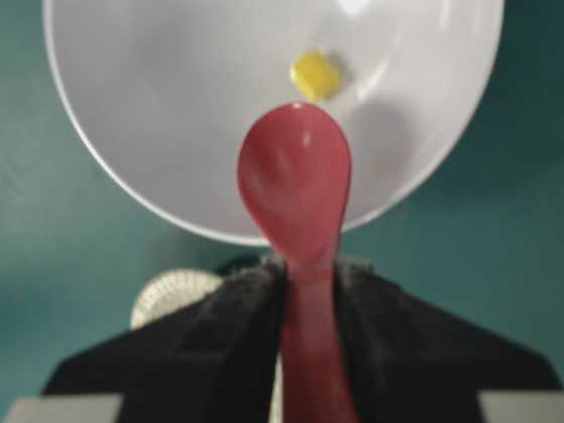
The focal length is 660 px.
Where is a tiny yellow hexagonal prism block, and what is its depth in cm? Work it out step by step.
Pixel: (314, 74)
Edge pixels: (299, 58), (331, 94)
Apparent size = √((331 − 299)² + (94 − 58)²) = 48 px
Physical size ≈ 1.6 cm
Distance from the camera = focal length × physical size ÷ apparent size = 660 × 1.6 ÷ 48 = 22.0 cm
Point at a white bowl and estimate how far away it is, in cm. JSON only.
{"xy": [164, 76], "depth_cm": 22.6}
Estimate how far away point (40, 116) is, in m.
0.276
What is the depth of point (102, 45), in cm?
21.3
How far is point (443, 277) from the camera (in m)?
0.253
